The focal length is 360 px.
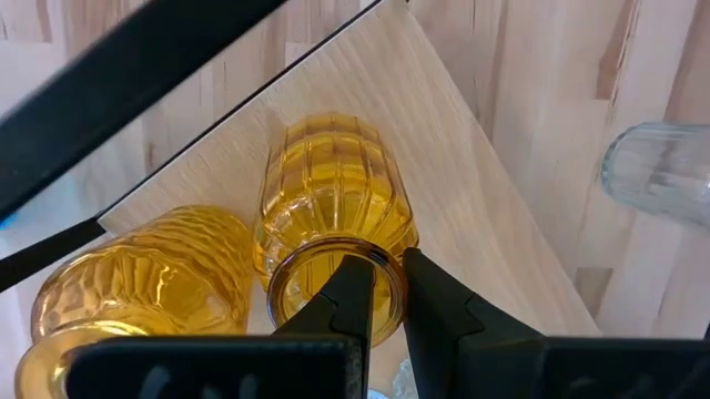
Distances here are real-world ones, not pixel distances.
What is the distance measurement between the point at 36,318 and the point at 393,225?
11.5cm

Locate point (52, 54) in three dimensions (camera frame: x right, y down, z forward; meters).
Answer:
(-0.176, -0.085, 0.205)

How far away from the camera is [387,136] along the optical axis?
0.634 feet

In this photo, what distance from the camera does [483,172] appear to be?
0.667 ft

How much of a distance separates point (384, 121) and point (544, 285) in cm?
14.7

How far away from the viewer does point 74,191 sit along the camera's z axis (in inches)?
8.91

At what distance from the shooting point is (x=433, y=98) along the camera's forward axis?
7.44 inches

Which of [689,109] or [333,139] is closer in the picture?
[333,139]

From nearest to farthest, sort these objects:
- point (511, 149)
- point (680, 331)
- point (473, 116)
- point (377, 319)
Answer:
point (377, 319) < point (473, 116) < point (511, 149) < point (680, 331)

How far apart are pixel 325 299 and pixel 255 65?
0.615 ft

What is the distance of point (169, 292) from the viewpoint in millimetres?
116

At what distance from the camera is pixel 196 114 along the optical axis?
222 millimetres

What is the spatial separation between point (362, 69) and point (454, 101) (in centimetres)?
5.2

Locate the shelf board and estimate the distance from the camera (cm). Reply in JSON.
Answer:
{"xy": [445, 166], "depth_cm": 20.0}

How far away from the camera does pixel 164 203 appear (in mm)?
190

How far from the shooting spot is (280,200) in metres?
0.105

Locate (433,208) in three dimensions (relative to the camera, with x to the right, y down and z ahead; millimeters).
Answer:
(43, 4, 206)
